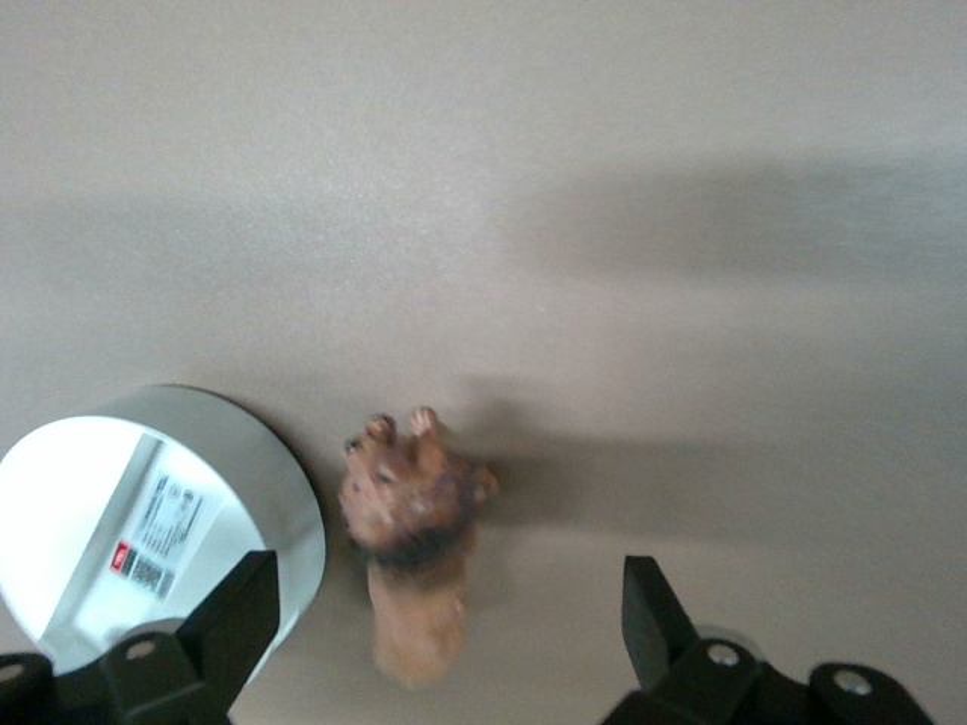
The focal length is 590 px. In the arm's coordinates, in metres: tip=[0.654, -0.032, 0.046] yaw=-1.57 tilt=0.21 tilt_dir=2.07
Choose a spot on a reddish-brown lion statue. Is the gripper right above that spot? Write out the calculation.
Reddish-brown lion statue: at (410, 546)
Spot straight below the gripper: (451, 590)
Gap right in the picture ≈ -0.005 m
Gap up in the picture ≈ 0.023 m
Picture right, in the arm's axes = (cos(yaw), sin(yaw)) = (cos(-1.57), sin(-1.57)) = (0.001, -1.000)
Picture up, in the arm's axes = (-sin(yaw), cos(yaw)) = (1.000, 0.001)
Move = gap right × picture right + gap up × picture up = -0.005 × (0.001, -1.000) + 0.023 × (1.000, 0.001) = (0.023, 0.005) m
New position = tip + move = (0.654, -0.032) + (0.023, 0.005) = (0.677, -0.027) m
Distance to move = √(0.023² + 0.005²) = 0.024 m
Lined up (within 0.02 m)? 0.024 ≥ 0.02, so no
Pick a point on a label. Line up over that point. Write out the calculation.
Label: at (153, 529)
Spot straight below the gripper: (451, 590)
Gap right in the picture ≈ -0.114 m
Gap up in the picture ≈ 0.000 m
Picture right, in the arm's axes = (cos(yaw), sin(yaw)) = (cos(-1.57), sin(-1.57)) = (0.001, -1.000)
Picture up, in the arm's axes = (-sin(yaw), cos(yaw)) = (1.000, 0.001)
Move = gap right × picture right + gap up × picture up = -0.114 × (0.001, -1.000) + 0.000 × (1.000, 0.001) = (0.000, 0.114) m
New position = tip + move = (0.654, -0.032) + (0.000, 0.114) = (0.654, 0.082) m
Distance to move = √(0.000² + 0.114²) = 0.114 m
Lined up already (within 0.02 m)? 0.114 ≥ 0.02, so no
